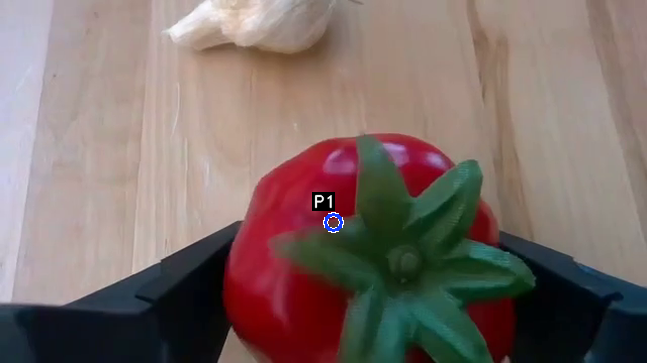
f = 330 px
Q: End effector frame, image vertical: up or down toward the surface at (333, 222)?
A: Up.
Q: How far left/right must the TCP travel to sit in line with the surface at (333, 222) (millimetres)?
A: 8 mm to the left.
